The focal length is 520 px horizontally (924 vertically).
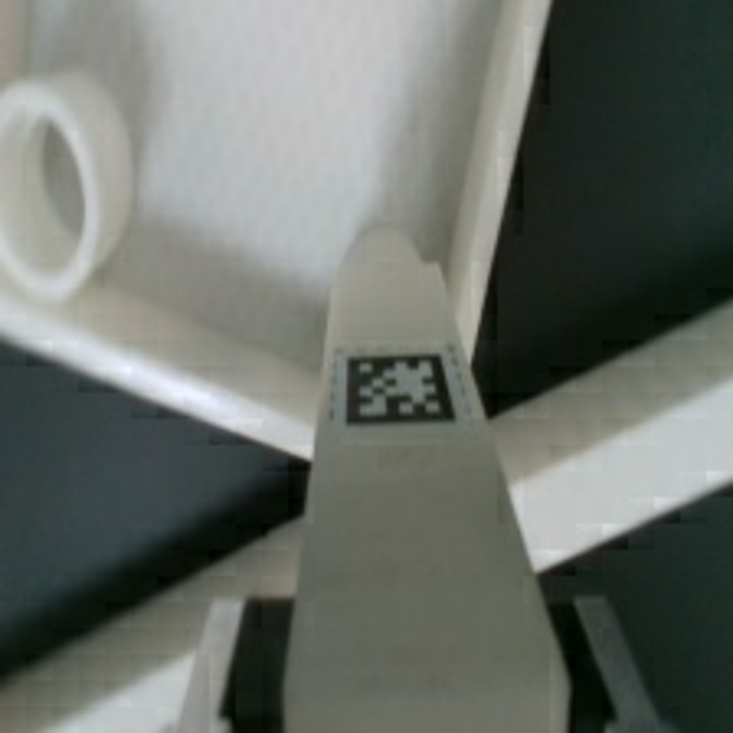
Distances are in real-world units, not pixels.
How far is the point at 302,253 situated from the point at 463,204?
0.179ft

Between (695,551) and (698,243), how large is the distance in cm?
7.2

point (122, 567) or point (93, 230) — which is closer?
point (93, 230)

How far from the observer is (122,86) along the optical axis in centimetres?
16.3

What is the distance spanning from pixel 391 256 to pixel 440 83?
35 millimetres

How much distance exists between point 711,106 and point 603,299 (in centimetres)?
4.8

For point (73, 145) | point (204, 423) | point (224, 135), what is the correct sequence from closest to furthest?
point (73, 145) < point (224, 135) < point (204, 423)

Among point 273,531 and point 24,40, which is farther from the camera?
point 273,531

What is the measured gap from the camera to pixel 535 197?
17.5cm

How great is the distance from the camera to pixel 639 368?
177mm

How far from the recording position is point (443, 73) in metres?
0.165

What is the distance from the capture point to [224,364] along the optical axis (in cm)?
17.1

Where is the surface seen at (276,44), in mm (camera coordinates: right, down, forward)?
(-30, -56, 162)

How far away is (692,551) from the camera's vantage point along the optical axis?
0.205 meters

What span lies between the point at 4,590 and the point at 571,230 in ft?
0.743

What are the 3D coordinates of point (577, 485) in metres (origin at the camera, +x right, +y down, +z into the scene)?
(0.066, 0.023, 0.167)

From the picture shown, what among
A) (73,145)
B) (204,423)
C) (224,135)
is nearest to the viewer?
(73,145)

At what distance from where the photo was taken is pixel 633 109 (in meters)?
0.170

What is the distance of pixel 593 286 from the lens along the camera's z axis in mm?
182

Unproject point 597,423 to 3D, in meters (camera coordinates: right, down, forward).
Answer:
(0.074, 0.012, 0.170)

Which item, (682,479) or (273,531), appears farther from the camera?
(273,531)

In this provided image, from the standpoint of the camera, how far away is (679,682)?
0.714 ft
